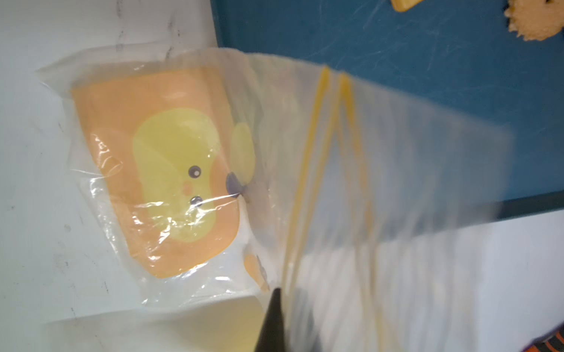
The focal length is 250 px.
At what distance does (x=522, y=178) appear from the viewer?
193 mm

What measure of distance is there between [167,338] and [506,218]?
30.5 cm

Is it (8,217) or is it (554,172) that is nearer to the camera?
(8,217)

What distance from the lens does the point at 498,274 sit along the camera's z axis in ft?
0.808

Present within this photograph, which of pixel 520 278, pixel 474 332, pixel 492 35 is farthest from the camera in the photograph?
pixel 474 332

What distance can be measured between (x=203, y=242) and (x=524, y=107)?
0.241 meters

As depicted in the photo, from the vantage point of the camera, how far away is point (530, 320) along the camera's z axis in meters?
0.289

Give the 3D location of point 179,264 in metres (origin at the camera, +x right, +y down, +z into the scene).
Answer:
(-0.072, 0.058, 0.184)

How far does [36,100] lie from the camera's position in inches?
5.45

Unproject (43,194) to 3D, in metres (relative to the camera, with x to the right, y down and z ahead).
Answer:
(-0.149, 0.010, 0.162)

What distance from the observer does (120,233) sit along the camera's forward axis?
0.176 m

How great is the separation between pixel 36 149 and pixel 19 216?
0.159 ft

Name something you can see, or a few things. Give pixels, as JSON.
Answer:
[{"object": "clear resealable bag", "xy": [172, 169]}]

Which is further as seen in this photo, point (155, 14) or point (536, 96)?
point (536, 96)

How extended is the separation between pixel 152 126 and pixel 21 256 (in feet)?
0.442

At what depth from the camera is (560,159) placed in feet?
0.622

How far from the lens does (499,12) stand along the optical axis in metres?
0.139

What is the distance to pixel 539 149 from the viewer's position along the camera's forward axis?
18.3 centimetres
